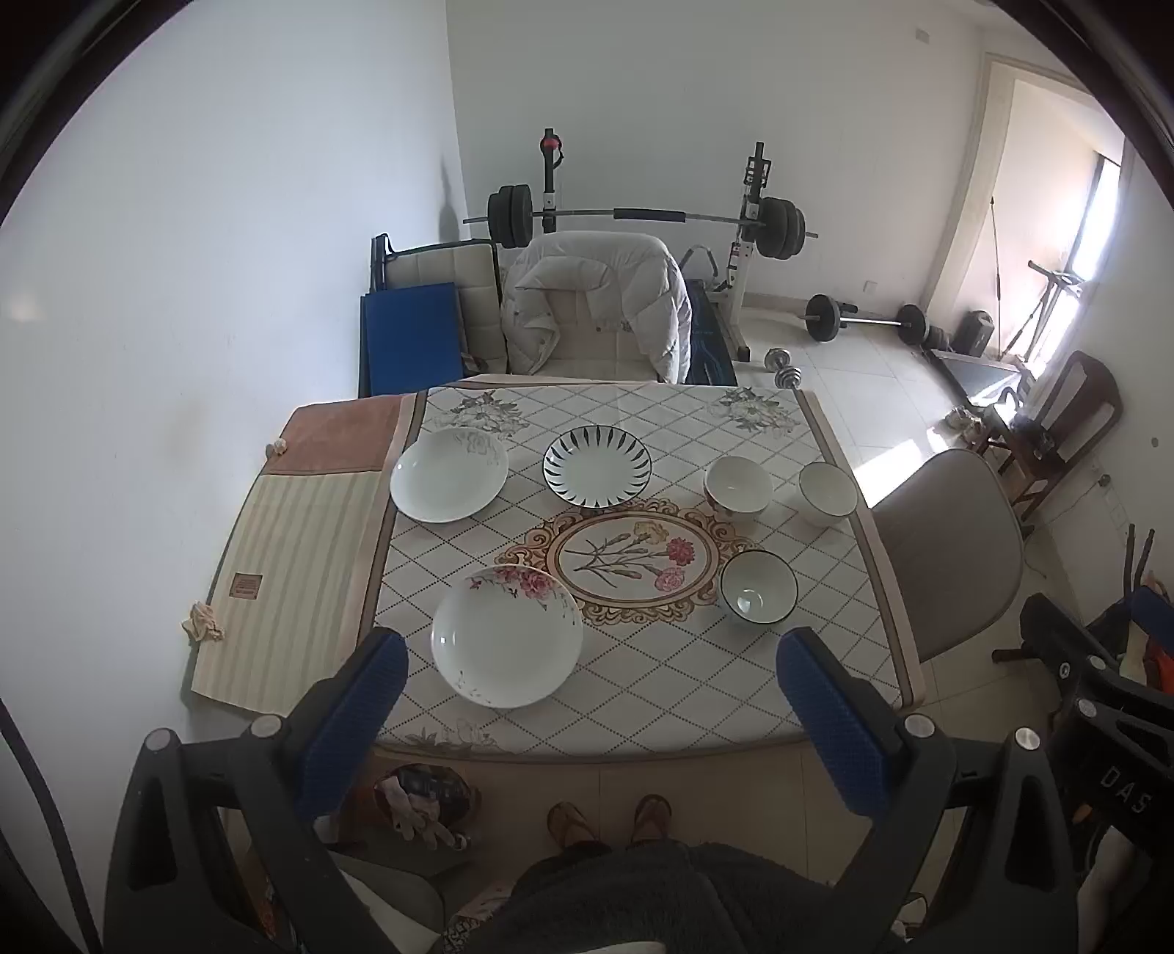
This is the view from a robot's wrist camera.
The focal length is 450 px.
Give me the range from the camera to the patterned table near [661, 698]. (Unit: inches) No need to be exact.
In camera coordinates, the patterned table near [661, 698] has a depth of 22 in.
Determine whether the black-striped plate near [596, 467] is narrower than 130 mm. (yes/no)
No
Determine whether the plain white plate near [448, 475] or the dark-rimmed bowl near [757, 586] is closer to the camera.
Of the plain white plate near [448, 475] and the dark-rimmed bowl near [757, 586], nearest the camera position is the dark-rimmed bowl.
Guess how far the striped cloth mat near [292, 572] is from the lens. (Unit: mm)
The striped cloth mat near [292, 572] appears at a camera distance of 654 mm.
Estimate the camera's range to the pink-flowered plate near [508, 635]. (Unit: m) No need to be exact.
From the lens, the pink-flowered plate near [508, 635] is about 0.60 m away.
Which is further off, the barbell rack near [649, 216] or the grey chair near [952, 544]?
Looking at the barbell rack near [649, 216] and the grey chair near [952, 544], the one further back is the barbell rack.
